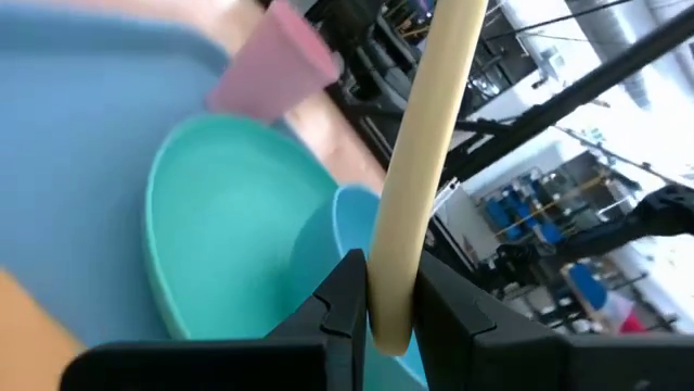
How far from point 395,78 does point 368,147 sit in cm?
38.4

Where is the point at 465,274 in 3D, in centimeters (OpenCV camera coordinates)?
(25.2, 16.3, 76.4)

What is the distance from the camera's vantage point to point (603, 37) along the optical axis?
3716mm

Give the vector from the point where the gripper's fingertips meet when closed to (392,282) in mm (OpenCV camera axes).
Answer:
(0, 1, -23)

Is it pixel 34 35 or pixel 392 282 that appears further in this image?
pixel 34 35

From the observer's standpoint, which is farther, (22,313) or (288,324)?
(22,313)

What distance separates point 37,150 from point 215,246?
0.106 meters

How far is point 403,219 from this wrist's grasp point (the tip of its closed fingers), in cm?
2.8

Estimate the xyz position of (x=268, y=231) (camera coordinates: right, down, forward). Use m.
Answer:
(-0.067, 0.027, 0.291)

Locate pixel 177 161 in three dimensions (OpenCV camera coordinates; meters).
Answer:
(-0.112, -0.025, 0.227)

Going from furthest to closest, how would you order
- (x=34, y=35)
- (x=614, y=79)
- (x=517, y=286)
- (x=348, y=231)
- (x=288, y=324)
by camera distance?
(x=517, y=286), (x=614, y=79), (x=348, y=231), (x=34, y=35), (x=288, y=324)

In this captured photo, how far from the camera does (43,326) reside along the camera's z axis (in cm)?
13.8

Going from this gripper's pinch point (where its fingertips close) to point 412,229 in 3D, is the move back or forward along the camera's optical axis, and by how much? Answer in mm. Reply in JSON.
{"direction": "back", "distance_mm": 24}

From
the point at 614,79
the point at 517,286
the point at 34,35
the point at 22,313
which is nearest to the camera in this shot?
the point at 22,313

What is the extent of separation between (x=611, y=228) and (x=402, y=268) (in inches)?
26.76

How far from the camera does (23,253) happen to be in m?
0.146

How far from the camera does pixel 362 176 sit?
22.81 inches

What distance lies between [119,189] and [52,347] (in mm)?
92

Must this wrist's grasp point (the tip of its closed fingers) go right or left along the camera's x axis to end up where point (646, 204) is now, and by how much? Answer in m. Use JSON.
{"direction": "right", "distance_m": 0.476}

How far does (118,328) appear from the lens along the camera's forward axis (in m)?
0.160

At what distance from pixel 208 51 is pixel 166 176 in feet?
0.632

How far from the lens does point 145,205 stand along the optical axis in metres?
0.156

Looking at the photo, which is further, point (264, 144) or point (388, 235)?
point (264, 144)

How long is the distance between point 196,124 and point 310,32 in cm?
16.0

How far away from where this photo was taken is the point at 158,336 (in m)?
0.174

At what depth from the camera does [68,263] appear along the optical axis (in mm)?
158

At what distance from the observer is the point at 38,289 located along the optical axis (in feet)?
0.472
